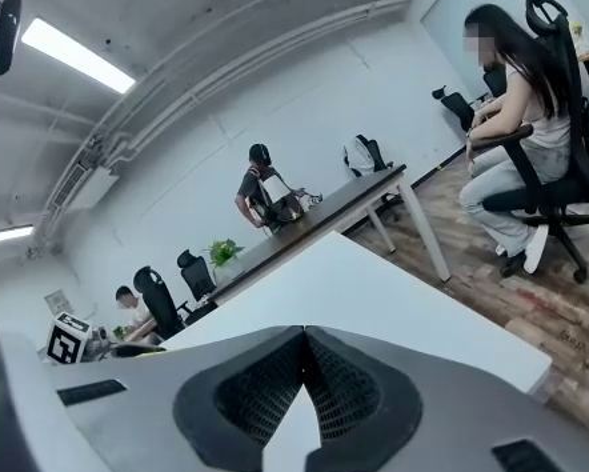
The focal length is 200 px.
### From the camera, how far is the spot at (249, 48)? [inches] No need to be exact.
93 in.

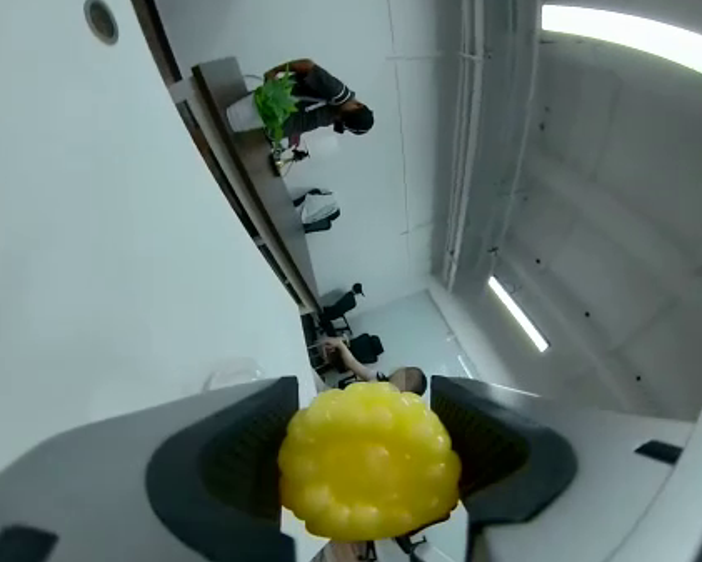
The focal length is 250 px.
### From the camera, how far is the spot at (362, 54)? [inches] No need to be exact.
76 in.

